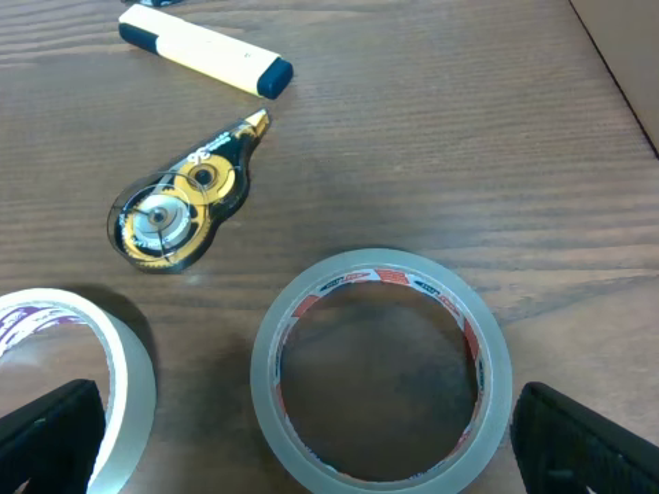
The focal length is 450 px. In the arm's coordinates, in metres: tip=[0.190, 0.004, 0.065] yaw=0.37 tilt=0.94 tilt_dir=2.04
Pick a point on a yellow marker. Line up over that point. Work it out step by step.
Yellow marker: pixel (232, 61)
Where the gripper would land: (326, 436)
Gap right in the image ≈ -0.048 m
Gap up in the image ≈ 0.188 m
Image right, in the arm's axes = (cos(yaw), sin(yaw)) = (cos(0.37), sin(0.37)) = (0.932, 0.362)
Image up, in the arm's axes = (-sin(yaw), cos(yaw)) = (-0.362, 0.932)
Move = gap right × image right + gap up × image up = -0.048 × (0.932, 0.362) + 0.188 × (-0.362, 0.932) = (-0.113, 0.158) m
Target = tip + move = (0.190, 0.004) + (-0.113, 0.158) = (0.077, 0.162) m
Length of the move = √((-0.113)² + 0.158²) = 0.194 m
Lined up before the move (within 0.02 m)? 0.194 ≥ 0.02, so no
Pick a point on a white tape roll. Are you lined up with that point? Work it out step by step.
White tape roll: pixel (372, 265)
Where the gripper would land: (326, 436)
Gap right in the image ≈ 0.020 m
Gap up in the image ≈ 0.063 m
Image right, in the arm's axes = (cos(yaw), sin(yaw)) = (cos(0.37), sin(0.37)) = (0.932, 0.362)
Image up, in the arm's axes = (-sin(yaw), cos(yaw)) = (-0.362, 0.932)
Move = gap right × image right + gap up × image up = 0.020 × (0.932, 0.362) + 0.063 × (-0.362, 0.932) = (-0.004, 0.066) m
Target = tip + move = (0.190, 0.004) + (-0.004, 0.066) = (0.186, 0.070) m
Length of the move = √((-0.004)² + 0.066²) = 0.066 m
Lined up (within 0.02 m)? 0.066 ≥ 0.02, so no
